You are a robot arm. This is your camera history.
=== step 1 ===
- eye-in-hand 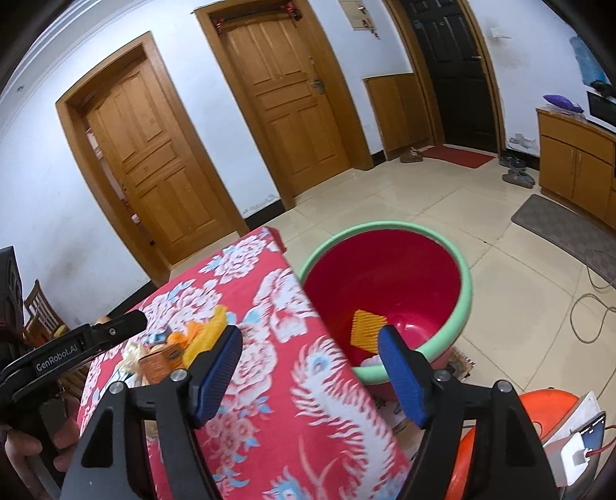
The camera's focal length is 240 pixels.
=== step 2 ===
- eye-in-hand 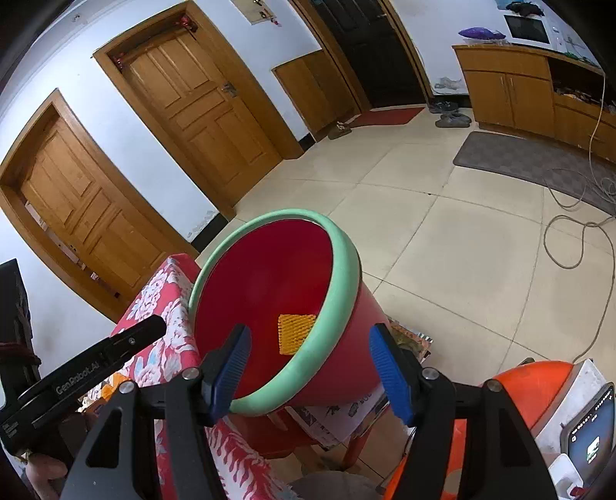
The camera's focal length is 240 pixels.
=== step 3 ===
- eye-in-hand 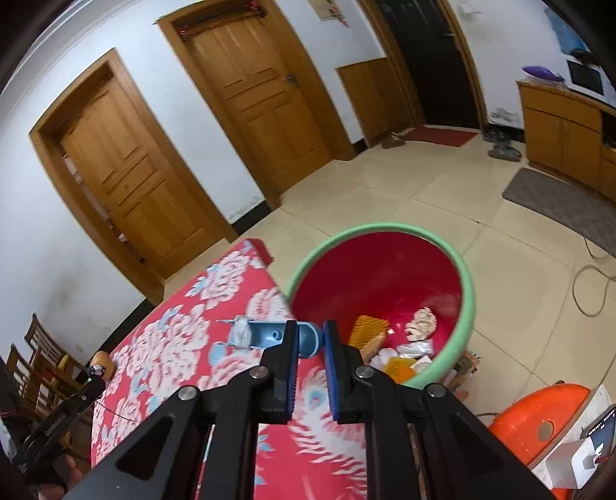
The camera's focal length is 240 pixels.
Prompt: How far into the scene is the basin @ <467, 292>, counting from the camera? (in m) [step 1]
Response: It's 0.21 m away.

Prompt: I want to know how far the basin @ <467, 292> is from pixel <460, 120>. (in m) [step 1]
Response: Around 2.62 m.

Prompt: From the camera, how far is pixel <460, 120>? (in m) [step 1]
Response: Depth: 1.74 m.

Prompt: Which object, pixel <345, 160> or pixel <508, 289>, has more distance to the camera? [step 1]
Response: My answer is pixel <345, 160>.

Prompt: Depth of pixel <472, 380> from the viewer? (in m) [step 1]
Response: That's 0.53 m.

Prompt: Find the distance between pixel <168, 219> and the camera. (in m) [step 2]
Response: Its depth is about 1.57 m.

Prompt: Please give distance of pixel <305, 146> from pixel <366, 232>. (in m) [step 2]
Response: Around 1.53 m, point to point.

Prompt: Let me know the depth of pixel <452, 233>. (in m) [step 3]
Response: Somewhere near 0.93 m.

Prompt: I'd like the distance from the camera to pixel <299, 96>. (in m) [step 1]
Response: I'd say 1.75 m.

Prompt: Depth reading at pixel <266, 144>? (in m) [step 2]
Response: That's 2.09 m.

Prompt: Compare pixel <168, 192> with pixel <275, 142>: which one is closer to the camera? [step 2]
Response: Pixel <168, 192> is the nearer one.

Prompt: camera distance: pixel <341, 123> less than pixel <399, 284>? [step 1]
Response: no

